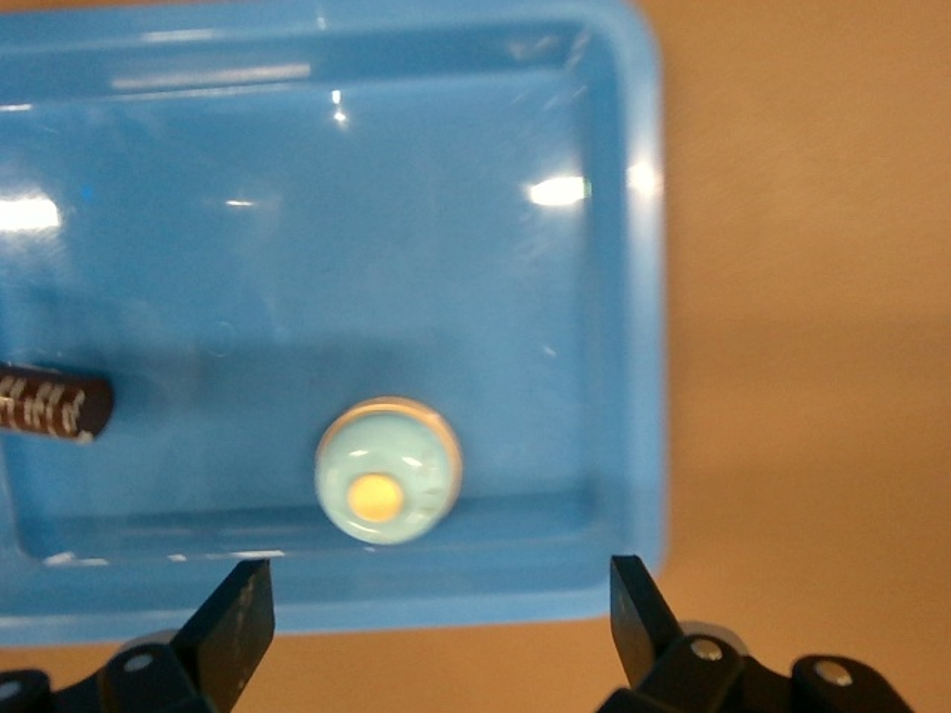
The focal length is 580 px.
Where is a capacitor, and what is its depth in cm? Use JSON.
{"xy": [52, 406], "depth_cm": 24.9}
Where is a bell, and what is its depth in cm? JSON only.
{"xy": [388, 473], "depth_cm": 23.4}
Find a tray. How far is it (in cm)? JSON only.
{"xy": [624, 268], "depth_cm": 23.3}
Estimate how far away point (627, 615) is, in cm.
13.0
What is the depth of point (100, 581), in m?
0.27
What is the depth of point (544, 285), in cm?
26.0
